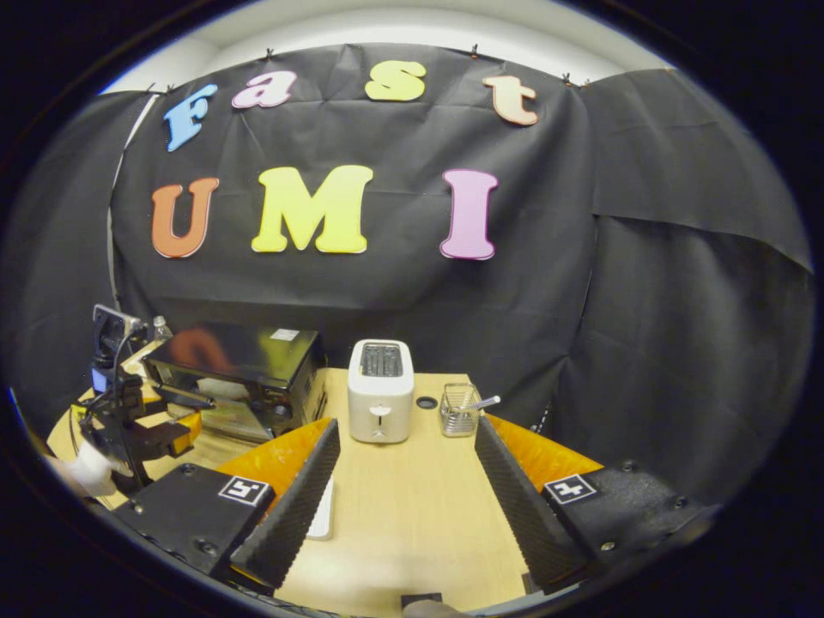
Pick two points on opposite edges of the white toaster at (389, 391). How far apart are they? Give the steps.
True span: about 11.2 cm
Edge pixels: (348, 391), (413, 391)
Span in the image = 413 - 348 = 65 px
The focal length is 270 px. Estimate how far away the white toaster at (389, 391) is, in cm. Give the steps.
Distance = focal length * true span / span in the image = 270 * 11.2 / 65 = 46.5 cm
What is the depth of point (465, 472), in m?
0.42
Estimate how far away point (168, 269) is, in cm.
69.4
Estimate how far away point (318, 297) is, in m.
0.77
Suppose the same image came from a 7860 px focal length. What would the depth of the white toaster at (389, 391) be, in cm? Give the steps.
Distance = focal length * true span / span in the image = 7860 * 11.2 / 65 = 1354.3 cm
